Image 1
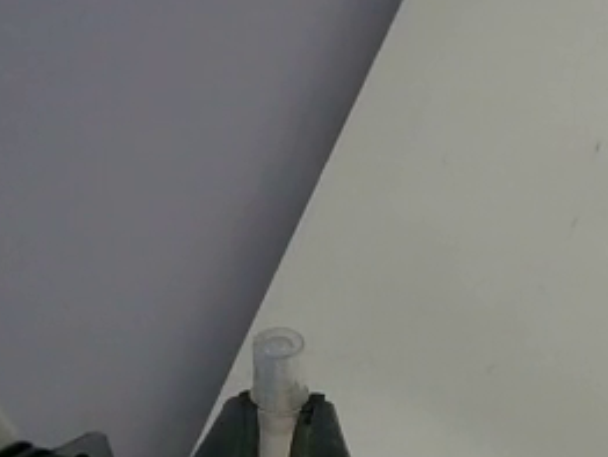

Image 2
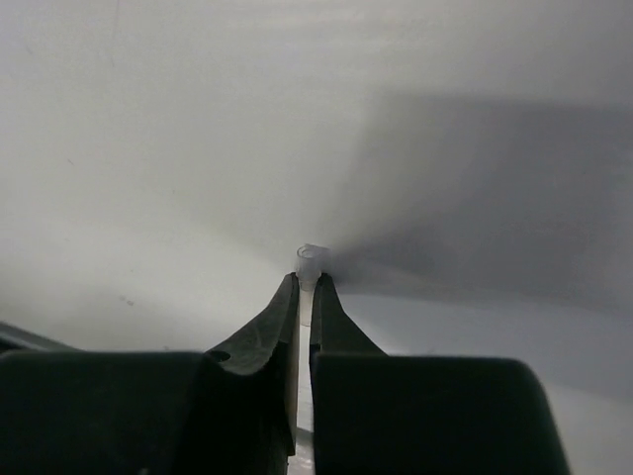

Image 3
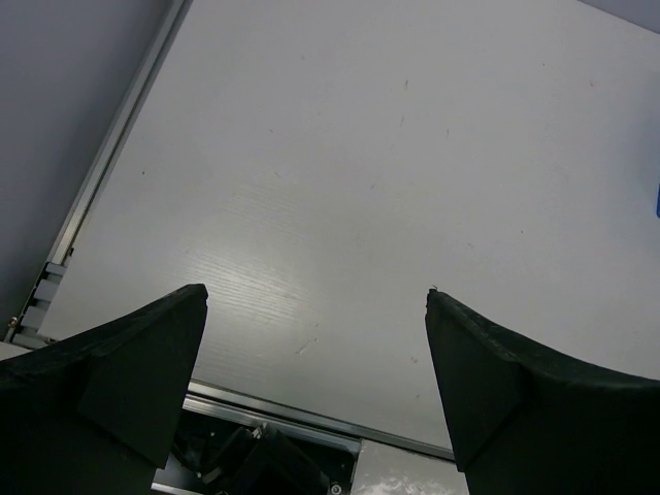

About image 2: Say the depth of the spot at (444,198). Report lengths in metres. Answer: About 0.110 metres.
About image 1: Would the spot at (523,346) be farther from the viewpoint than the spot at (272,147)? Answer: No.
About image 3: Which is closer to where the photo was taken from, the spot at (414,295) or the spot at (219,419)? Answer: The spot at (219,419).
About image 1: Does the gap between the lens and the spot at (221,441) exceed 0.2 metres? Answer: No.
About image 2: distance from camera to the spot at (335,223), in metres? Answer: About 0.130 metres.
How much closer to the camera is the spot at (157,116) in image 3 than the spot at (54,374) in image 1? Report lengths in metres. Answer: 0.311 metres.
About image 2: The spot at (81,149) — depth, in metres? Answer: About 0.152 metres.
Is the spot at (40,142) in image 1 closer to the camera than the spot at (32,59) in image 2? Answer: No.
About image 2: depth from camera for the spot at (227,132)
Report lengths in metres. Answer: About 0.122 metres.
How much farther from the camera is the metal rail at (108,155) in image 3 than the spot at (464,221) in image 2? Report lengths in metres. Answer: 0.350 metres.
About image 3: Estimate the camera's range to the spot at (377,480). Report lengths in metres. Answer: About 0.424 metres.
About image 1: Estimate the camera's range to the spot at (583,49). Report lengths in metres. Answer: About 0.658 metres.
